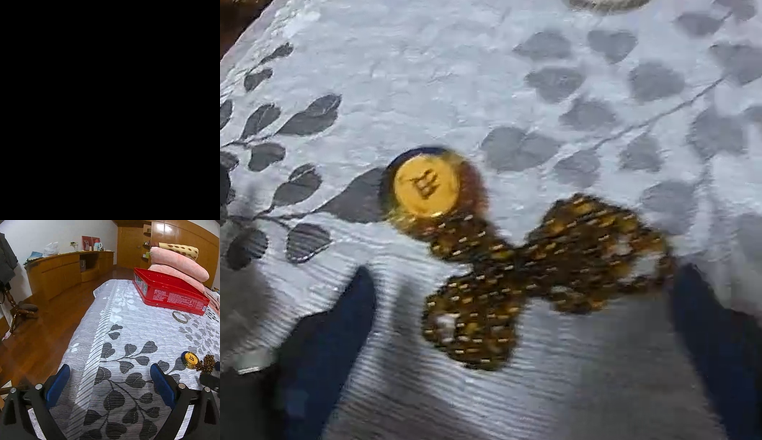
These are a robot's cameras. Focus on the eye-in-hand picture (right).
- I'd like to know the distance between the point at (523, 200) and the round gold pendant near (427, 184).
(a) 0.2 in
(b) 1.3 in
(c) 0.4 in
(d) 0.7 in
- b
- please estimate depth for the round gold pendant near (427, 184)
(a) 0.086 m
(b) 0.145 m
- b
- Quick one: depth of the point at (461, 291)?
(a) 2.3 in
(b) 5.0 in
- b
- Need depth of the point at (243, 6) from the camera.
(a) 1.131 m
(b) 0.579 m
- a
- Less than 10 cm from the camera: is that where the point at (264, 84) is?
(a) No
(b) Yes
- a
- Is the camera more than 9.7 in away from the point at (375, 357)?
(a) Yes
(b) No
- b
